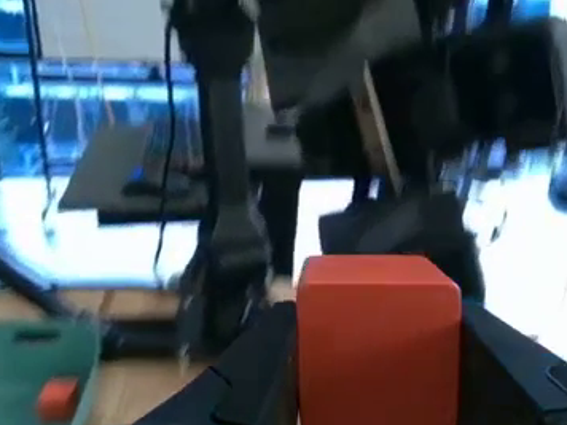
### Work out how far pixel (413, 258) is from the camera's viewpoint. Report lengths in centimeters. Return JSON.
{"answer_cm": 11.5}

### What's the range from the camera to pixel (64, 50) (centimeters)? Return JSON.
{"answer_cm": 328.5}

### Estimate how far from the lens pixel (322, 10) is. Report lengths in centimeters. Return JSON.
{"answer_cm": 21.2}

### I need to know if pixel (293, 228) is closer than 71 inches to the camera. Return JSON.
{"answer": true}

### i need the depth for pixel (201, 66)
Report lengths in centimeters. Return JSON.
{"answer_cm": 54.0}

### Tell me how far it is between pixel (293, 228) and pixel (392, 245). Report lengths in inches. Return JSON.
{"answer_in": 30.9}

